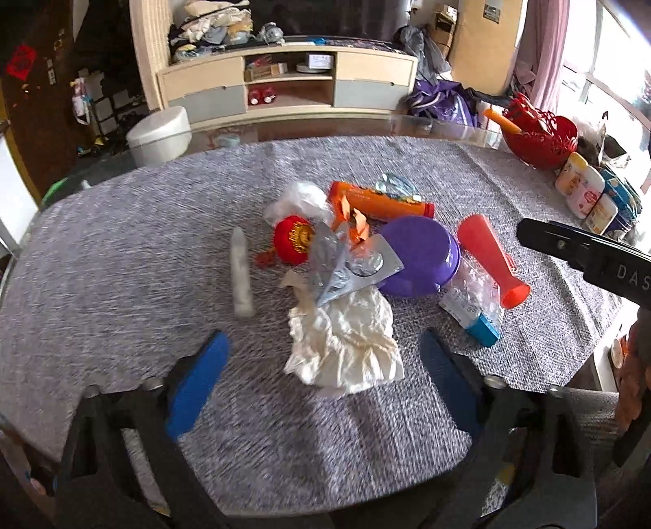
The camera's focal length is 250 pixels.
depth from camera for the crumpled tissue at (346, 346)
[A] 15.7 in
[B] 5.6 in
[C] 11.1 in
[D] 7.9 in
[B]
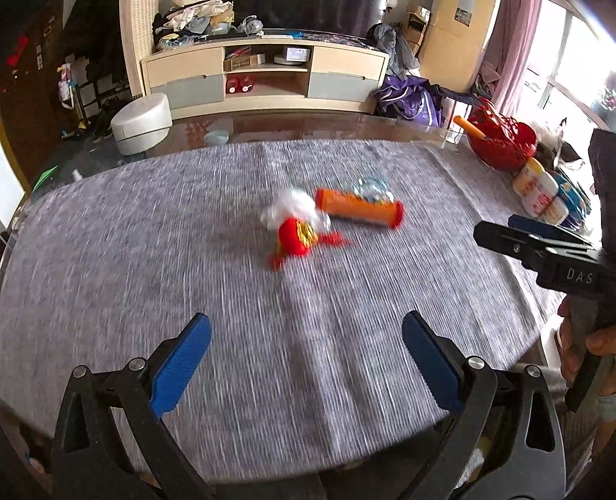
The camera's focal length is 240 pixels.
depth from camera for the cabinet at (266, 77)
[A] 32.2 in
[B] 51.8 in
[B]
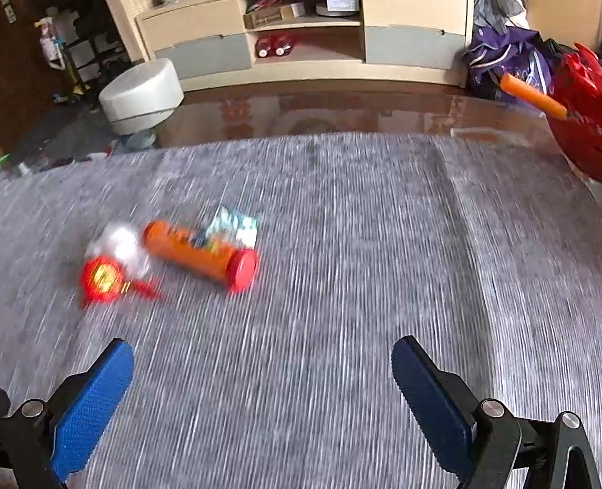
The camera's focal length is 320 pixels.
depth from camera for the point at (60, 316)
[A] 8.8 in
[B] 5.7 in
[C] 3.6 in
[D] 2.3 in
[A]
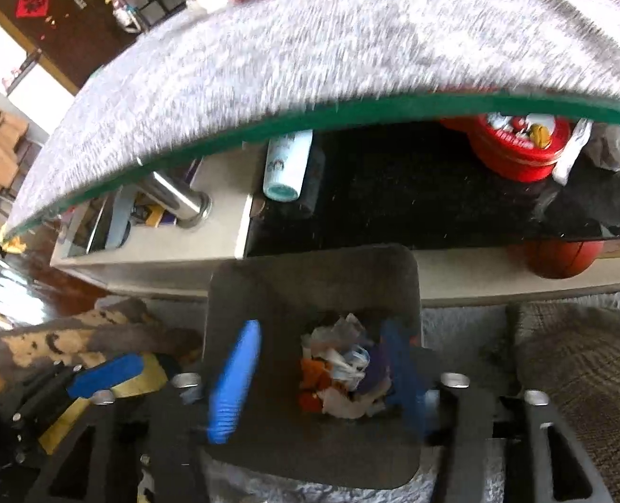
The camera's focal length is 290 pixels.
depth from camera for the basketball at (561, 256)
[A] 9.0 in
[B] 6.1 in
[A]
